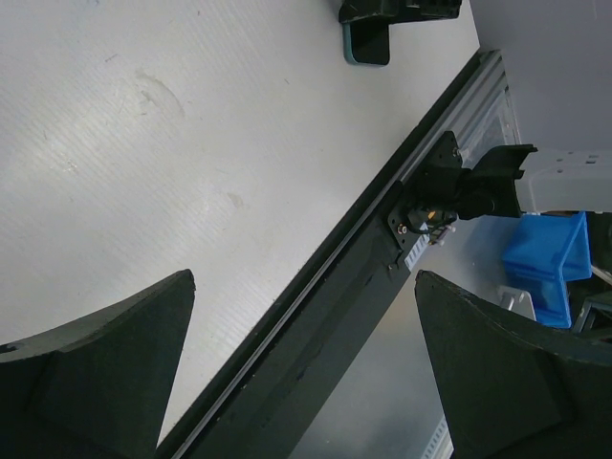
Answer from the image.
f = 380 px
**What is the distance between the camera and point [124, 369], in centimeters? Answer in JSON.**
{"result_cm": 9.3}

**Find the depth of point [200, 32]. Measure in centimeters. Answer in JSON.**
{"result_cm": 31.3}

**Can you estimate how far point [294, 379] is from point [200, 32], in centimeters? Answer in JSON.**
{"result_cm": 37.3}

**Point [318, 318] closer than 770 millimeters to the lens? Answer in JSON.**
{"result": true}

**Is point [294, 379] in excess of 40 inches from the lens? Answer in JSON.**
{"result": false}

